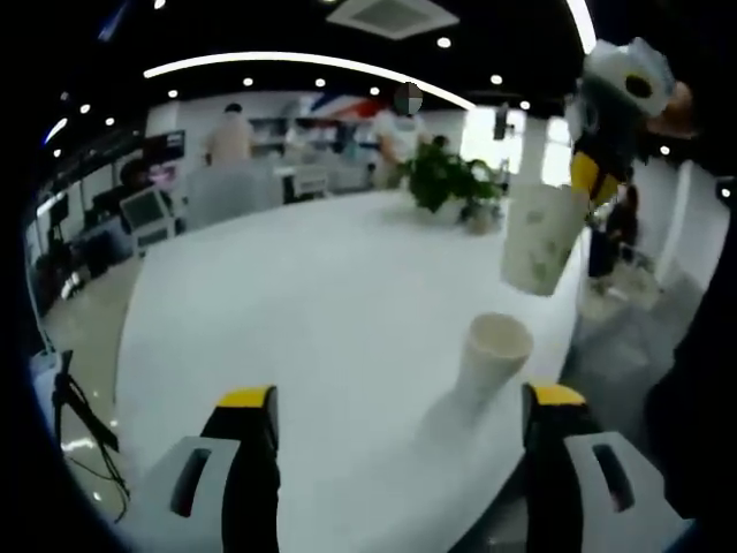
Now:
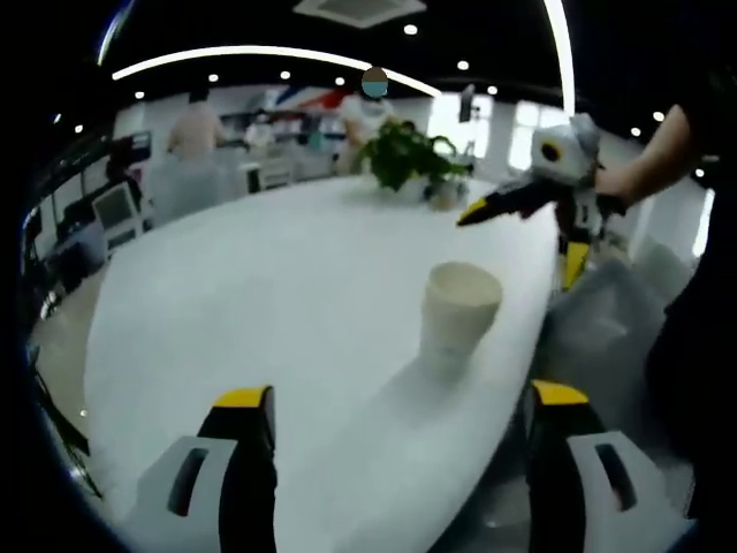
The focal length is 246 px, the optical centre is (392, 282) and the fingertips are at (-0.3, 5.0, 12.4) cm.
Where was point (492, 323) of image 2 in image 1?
[522, 368]
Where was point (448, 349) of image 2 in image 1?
[483, 388]
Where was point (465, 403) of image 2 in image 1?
[491, 434]
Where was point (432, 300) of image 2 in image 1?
[473, 348]
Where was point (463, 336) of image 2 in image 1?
[496, 377]
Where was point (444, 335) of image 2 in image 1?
[481, 377]
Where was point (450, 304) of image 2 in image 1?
[490, 354]
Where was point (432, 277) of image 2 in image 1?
[473, 329]
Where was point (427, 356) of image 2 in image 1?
[463, 393]
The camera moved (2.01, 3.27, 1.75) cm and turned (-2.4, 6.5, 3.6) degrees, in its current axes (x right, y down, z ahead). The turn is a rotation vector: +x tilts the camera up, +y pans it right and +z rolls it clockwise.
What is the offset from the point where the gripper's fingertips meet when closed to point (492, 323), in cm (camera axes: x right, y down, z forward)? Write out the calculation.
Match in image 1: (522, 368)
Lens distortion: too large to triangulate
Estimated depth ~ 20.7 cm
Right of the camera ~ 9.0 cm
Down from the camera ~ 3.7 cm
From the fingertips = (right, down, depth) - fingertips = (9.0, 3.7, 20.7) - (-0.3, 5.0, 12.4) = (9.3, -1.3, 8.3) cm
Between the fingers? no
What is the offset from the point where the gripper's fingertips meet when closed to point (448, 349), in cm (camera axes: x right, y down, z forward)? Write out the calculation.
Match in image 1: (483, 388)
Lens distortion: too large to triangulate
Estimated depth ~ 22.2 cm
Right of the camera ~ 5.3 cm
Down from the camera ~ 6.4 cm
From the fingertips = (right, down, depth) - fingertips = (5.3, 6.4, 22.2) - (-0.3, 5.0, 12.4) = (5.6, 1.4, 9.8) cm
Between the fingers? no
